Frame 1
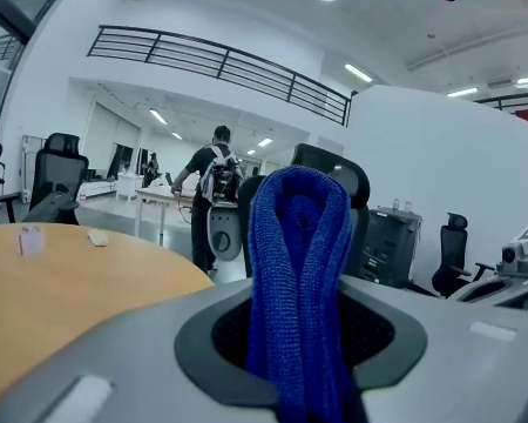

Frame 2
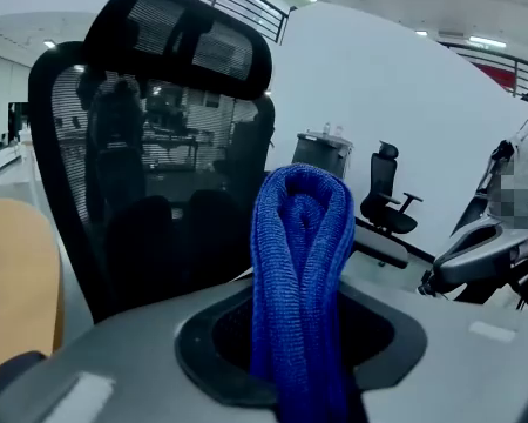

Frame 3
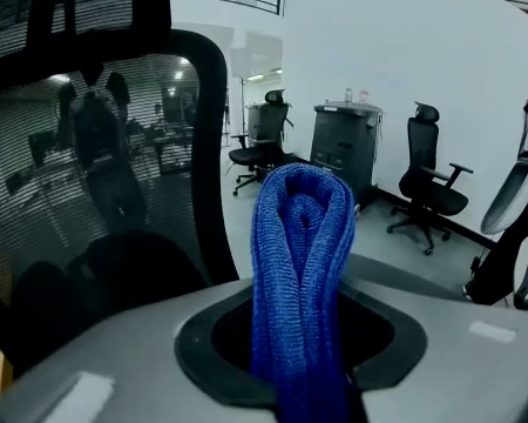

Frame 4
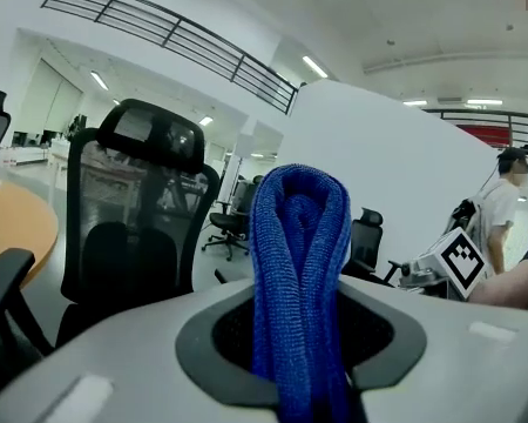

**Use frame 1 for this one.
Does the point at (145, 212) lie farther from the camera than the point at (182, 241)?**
yes

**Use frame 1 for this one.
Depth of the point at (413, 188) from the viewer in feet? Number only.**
6

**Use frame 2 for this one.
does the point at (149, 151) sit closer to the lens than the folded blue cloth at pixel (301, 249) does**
no

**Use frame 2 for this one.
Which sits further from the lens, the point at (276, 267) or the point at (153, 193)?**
point at (153, 193)

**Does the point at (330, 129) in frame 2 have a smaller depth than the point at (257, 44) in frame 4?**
yes

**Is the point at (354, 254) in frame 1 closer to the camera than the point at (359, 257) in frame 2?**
yes

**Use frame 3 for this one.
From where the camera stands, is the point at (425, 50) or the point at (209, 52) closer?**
point at (209, 52)

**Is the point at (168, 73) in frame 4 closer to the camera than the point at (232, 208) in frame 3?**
no

